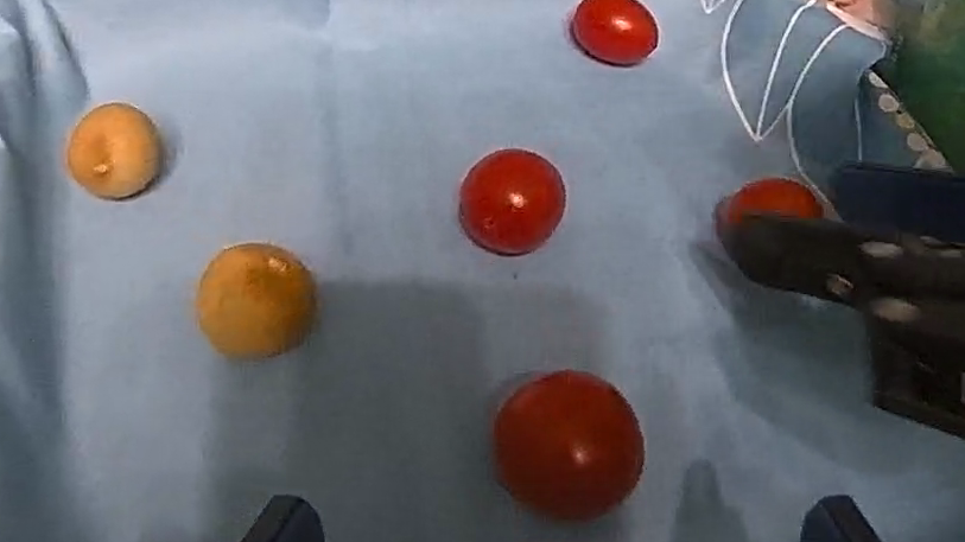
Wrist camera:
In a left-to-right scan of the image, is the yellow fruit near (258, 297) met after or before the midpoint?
before

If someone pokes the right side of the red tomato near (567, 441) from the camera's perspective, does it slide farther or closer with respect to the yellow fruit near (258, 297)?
closer

